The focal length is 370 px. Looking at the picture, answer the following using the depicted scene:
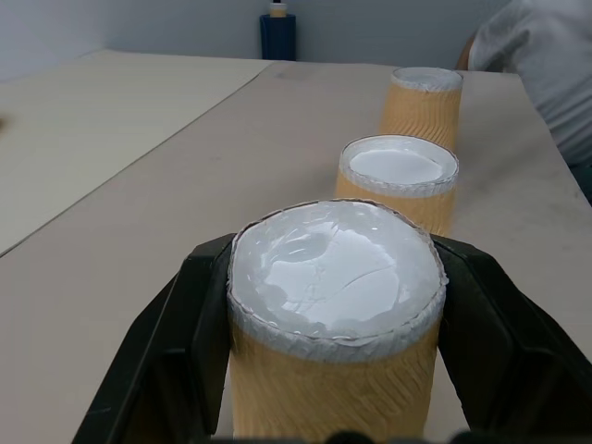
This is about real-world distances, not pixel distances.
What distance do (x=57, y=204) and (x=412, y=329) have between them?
0.308 metres

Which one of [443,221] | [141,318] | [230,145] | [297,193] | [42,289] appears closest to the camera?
[141,318]

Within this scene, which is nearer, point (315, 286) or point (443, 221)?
point (315, 286)

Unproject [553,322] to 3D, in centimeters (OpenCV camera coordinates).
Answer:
(4.7, 1.8, 6.4)

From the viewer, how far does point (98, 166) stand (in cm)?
34.6

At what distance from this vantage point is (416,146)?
0.179m

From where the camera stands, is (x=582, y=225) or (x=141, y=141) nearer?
(x=582, y=225)

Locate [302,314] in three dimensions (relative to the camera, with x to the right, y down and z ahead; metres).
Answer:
(0.002, 0.018, 0.073)

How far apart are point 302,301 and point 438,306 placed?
2.9 centimetres

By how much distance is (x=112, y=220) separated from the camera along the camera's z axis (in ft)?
0.895

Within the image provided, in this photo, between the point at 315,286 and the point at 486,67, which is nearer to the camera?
the point at 315,286

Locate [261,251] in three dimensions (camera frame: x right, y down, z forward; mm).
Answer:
(-7, 6, 89)

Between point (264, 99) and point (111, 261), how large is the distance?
0.327 m

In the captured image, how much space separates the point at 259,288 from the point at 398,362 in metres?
0.032

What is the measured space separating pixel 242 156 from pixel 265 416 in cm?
29.7

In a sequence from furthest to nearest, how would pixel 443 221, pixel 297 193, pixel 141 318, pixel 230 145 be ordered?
pixel 230 145
pixel 297 193
pixel 443 221
pixel 141 318

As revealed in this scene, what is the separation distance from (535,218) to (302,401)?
26.1 centimetres

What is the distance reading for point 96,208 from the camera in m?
0.287

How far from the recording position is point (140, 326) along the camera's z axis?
6.6cm

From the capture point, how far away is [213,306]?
0.071m

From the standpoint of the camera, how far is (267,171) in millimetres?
328

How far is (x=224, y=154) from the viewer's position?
1.175ft

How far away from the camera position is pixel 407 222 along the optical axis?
92 mm
